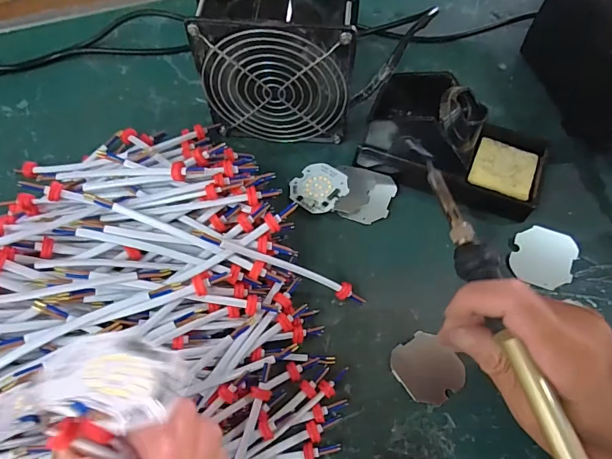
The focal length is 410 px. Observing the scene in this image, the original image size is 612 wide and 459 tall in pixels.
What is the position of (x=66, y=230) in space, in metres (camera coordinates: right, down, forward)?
(-0.152, 0.001, 0.262)

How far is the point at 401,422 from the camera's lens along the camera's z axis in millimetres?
279

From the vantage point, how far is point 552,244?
328 mm

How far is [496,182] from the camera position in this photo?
1.141 feet

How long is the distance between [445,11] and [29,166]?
1.487 ft

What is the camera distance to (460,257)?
23.4 cm

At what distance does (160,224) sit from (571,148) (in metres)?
0.352

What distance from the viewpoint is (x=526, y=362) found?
20.0cm

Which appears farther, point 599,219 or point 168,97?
point 168,97

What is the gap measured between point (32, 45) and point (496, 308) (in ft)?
1.656

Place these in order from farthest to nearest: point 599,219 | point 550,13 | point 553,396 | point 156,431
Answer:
point 550,13 > point 599,219 > point 553,396 > point 156,431

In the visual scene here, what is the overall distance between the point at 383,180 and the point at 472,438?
207 mm

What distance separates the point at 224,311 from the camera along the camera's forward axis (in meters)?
0.277

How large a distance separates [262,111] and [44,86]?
23.6 centimetres

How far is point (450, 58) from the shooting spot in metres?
0.428

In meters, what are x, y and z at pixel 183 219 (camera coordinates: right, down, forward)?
(-0.085, -0.006, 0.285)

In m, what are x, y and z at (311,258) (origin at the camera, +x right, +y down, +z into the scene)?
(0.004, 0.024, 0.332)

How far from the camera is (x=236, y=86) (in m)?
0.333

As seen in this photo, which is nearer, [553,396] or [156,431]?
[156,431]

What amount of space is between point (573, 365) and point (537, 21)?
13.76 inches

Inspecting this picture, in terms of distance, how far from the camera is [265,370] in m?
0.271

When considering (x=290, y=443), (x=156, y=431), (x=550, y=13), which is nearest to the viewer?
(x=156, y=431)

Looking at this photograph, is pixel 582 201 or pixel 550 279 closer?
pixel 550 279
